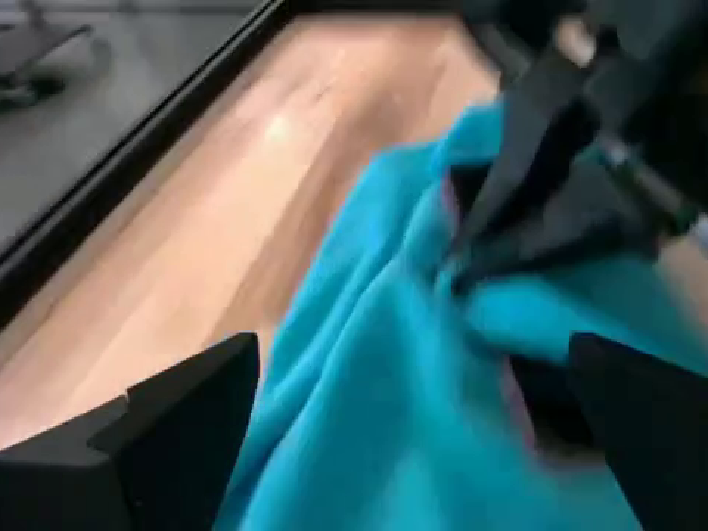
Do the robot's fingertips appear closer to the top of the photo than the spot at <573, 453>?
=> yes
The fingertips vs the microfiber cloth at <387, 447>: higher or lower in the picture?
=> higher
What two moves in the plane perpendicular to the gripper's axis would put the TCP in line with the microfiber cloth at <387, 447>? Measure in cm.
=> 0.5 centimetres left, 6.3 centimetres down
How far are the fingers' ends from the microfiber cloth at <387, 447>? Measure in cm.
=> roughly 7.7 centimetres
